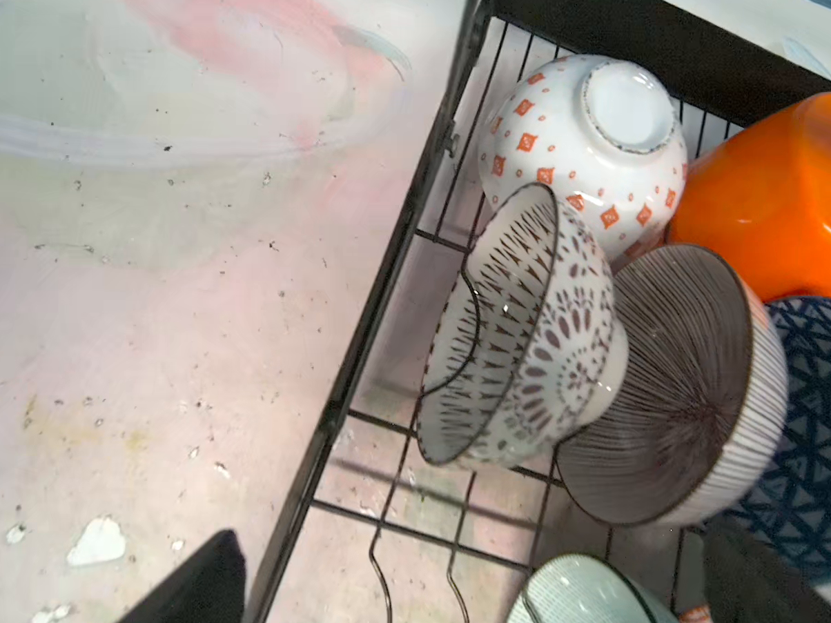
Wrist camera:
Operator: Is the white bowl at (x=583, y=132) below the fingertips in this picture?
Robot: No.
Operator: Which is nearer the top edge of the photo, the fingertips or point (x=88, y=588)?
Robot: The fingertips are closer to the top edge than point (x=88, y=588).
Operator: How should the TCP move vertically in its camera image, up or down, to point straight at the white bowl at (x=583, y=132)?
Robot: Nudge it up.
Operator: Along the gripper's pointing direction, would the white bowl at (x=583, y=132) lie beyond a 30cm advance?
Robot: no
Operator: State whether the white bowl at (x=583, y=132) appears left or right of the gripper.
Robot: Looks like right.
